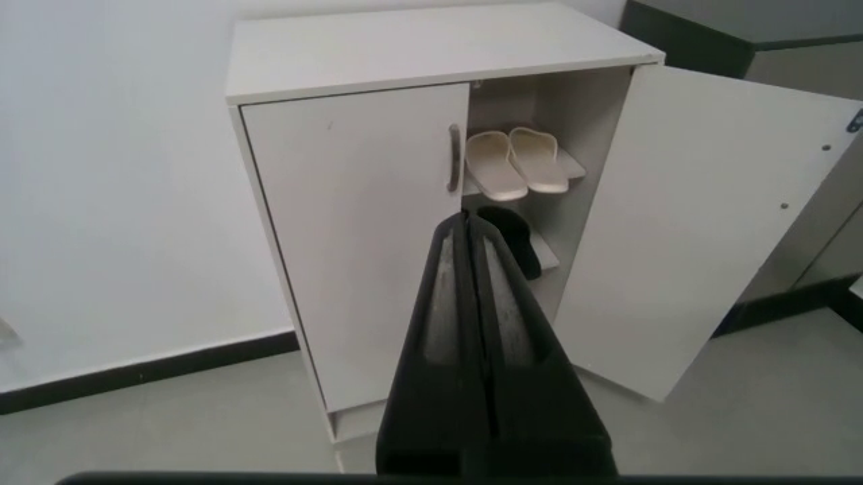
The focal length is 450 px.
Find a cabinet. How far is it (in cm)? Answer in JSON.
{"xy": [403, 49], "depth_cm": 55.6}
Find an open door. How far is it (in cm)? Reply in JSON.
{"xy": [713, 231], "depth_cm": 68.6}
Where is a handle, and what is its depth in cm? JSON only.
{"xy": [456, 154], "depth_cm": 57.1}
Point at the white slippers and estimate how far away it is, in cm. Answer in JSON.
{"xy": [523, 159], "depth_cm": 76.9}
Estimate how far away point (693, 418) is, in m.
1.134
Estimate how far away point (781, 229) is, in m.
0.642
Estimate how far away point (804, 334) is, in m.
1.342
